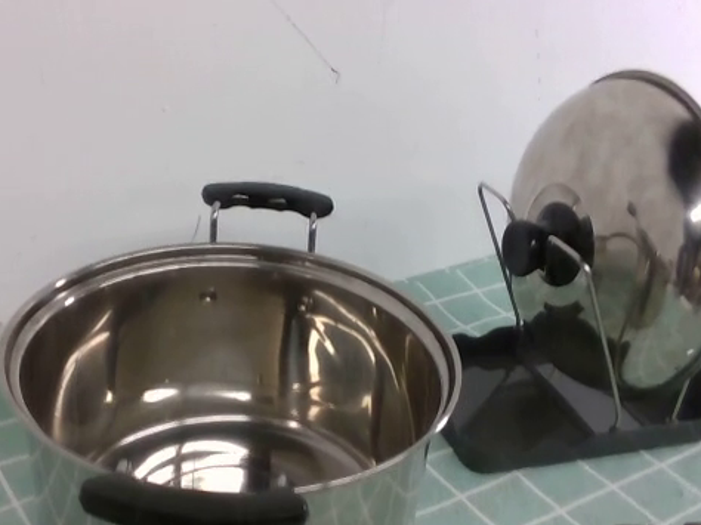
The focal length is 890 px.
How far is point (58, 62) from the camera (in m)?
0.565
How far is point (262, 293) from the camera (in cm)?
57.3
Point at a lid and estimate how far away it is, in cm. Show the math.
Pixel: (629, 154)
Opposite edges: (621, 73), (621, 388)
Size in the image = 388 − 73 = 315 px
Physical size ≈ 20.2 cm
Distance = focal length × physical size / size in the image = 890 × 20.2 / 315 = 57.1 cm
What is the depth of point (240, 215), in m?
0.698
